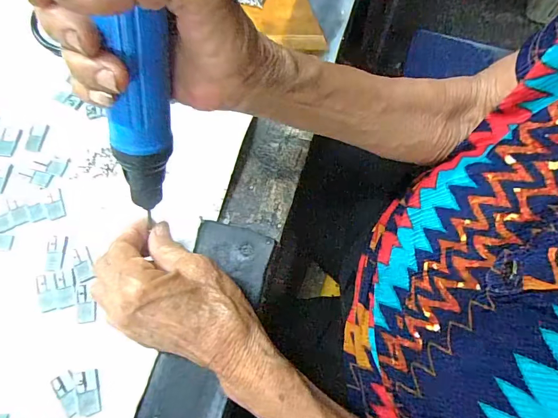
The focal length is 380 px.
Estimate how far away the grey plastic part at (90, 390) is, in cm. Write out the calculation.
Edges: (86, 370), (90, 416)
Real size ~ 3.0 cm
Size in pixels = sqrt((90 - 86)**2 + (416 - 370)**2) = 46 px
Distance from the camera = focal length * real size / size in pixels = 380 * 3.0 / 46 = 24.8 cm
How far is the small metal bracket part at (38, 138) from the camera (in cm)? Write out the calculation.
Edges: (41, 125), (30, 151)
Real size ~ 2.5 cm
Size in pixels = sqrt((41 - 30)**2 + (151 - 125)**2) = 28 px
Distance from the camera = focal length * real size / size in pixels = 380 * 2.5 / 28 = 33.9 cm
